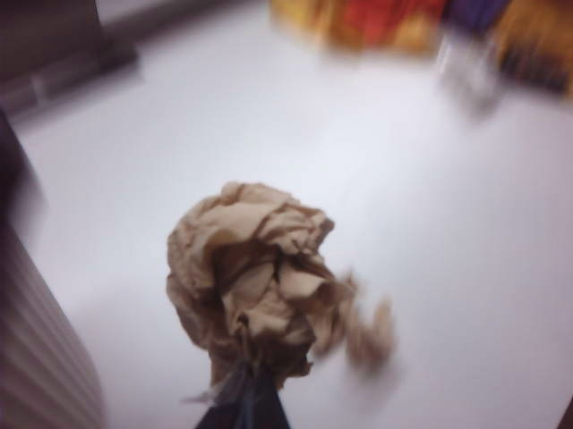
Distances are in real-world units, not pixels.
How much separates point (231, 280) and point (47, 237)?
1.140 feet

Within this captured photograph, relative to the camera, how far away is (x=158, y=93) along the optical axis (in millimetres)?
498

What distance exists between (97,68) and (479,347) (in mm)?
528

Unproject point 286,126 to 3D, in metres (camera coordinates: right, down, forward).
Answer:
(-0.009, -0.107, 0.486)

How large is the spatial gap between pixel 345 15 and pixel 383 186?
0.926 ft

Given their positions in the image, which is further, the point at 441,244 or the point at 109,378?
the point at 441,244

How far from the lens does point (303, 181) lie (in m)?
0.44

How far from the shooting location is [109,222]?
1.276 feet

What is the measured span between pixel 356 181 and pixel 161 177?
20.8 centimetres

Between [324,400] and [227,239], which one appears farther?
[324,400]

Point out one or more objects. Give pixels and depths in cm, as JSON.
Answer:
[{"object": "ball", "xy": [251, 273], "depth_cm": 9.8}, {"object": "table", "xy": [430, 224], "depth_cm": 42.2}]

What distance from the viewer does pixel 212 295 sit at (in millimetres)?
103

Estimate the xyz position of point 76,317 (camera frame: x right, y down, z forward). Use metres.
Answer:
(-0.179, 0.084, 0.336)

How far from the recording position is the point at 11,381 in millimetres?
151

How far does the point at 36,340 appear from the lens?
17.6 centimetres

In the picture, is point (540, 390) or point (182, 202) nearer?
point (540, 390)

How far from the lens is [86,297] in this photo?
34.6 cm

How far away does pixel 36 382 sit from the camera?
0.17m
